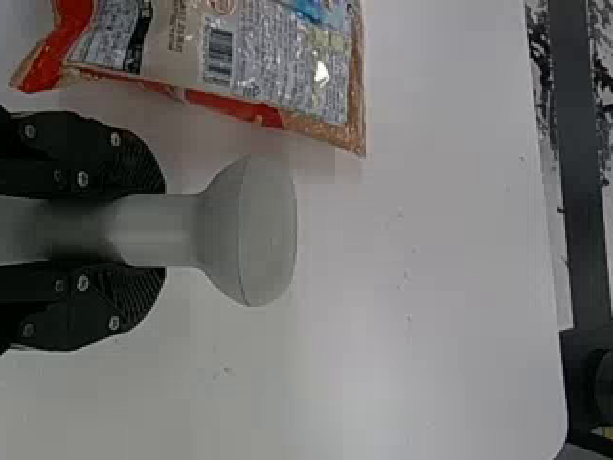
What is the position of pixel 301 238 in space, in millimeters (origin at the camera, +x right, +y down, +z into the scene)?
(-4, 6, 311)

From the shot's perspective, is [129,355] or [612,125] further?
[612,125]

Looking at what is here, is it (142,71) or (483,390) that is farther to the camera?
(483,390)

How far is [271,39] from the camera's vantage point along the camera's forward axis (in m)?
0.254

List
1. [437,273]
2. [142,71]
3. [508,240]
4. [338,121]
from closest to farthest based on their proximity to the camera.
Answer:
[142,71], [338,121], [437,273], [508,240]

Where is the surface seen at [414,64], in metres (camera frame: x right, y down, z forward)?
(0.099, -0.152, 0.381)

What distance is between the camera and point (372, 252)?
34.3cm

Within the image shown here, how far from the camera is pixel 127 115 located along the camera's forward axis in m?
0.255

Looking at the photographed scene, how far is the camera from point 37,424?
21.9 centimetres

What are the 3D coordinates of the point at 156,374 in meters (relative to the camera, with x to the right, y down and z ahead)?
(-0.092, 0.089, 0.253)

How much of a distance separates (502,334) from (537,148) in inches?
8.23

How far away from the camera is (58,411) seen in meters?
0.225

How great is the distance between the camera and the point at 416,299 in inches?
14.31

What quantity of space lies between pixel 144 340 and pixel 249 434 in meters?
0.098

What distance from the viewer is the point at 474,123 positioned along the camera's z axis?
1.362 feet

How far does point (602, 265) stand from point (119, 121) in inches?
89.41

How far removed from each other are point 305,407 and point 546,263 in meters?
0.319

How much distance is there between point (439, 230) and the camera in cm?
38.3

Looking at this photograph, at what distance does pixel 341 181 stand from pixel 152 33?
17.2 cm

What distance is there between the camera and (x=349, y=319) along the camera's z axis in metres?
0.328

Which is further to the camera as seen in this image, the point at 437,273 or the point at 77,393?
the point at 437,273

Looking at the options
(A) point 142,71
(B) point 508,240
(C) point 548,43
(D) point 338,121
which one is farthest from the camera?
(C) point 548,43

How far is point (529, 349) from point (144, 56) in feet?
1.453
